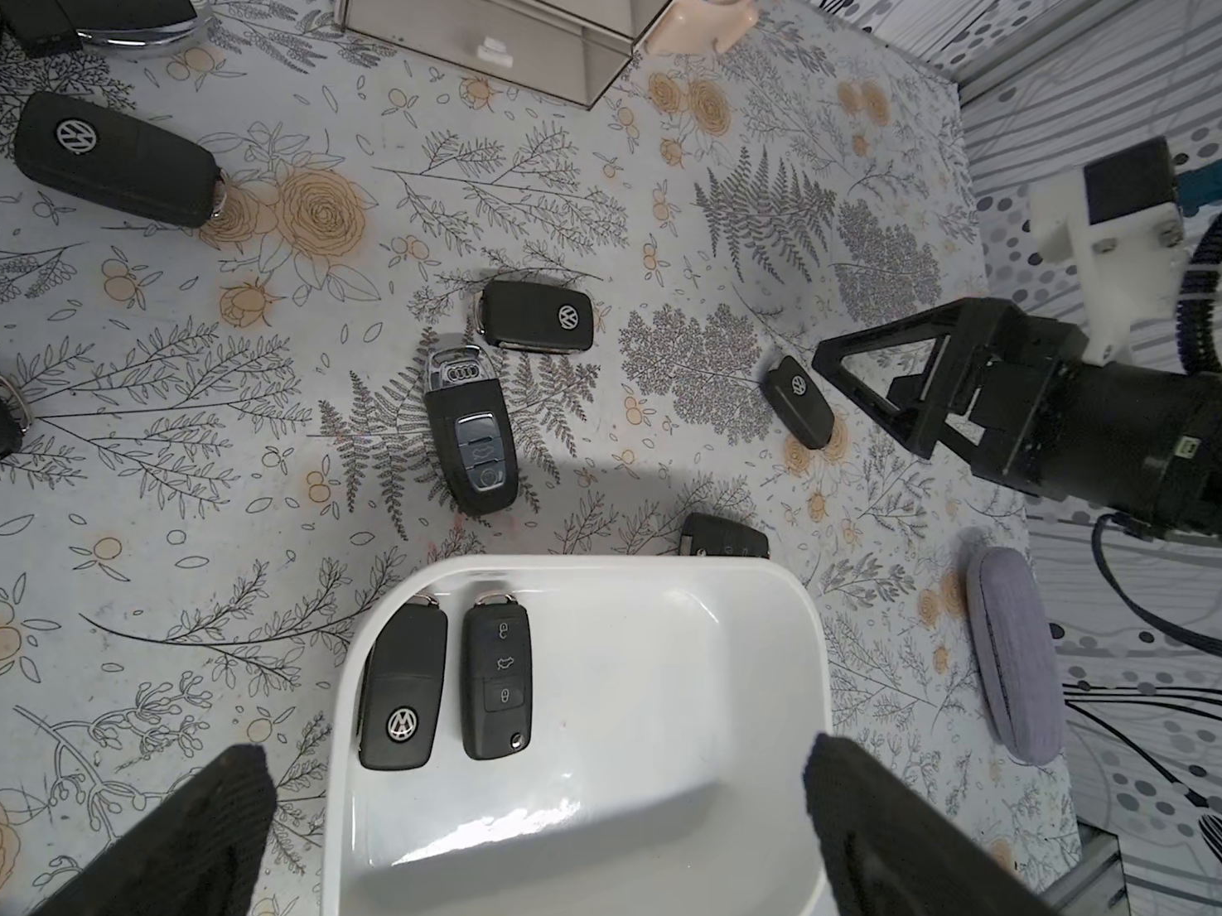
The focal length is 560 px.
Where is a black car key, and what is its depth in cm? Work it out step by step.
Position in the image: (92, 151)
Edges: (104, 204), (133, 118)
Apparent size = sqrt((133 - 104)^2 + (204 - 118)^2) = 91 px
Physical size ≈ 3.5 cm
Distance = focal length * physical size / apparent size = 560 * 3.5 / 91 = 21.5 cm
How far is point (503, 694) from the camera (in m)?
0.259
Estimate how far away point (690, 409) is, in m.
0.363
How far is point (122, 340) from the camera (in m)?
0.227
